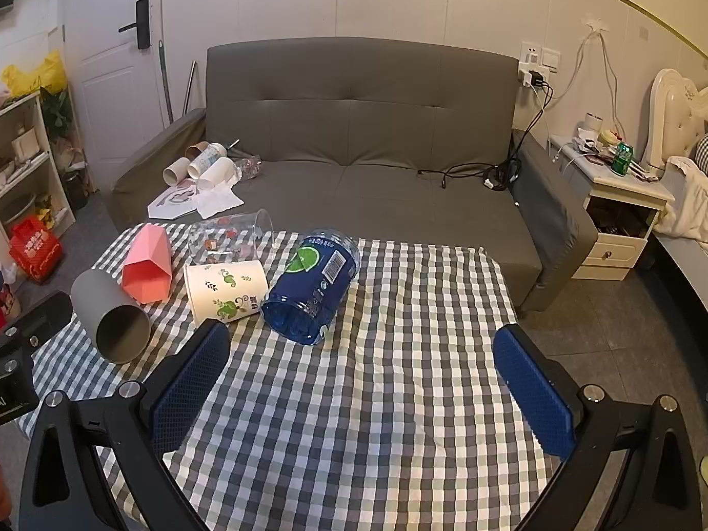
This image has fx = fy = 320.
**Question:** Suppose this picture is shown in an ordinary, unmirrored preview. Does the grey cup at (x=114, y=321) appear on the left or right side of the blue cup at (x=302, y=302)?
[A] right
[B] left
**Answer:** B

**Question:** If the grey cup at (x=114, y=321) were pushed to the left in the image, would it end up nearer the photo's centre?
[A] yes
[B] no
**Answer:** B

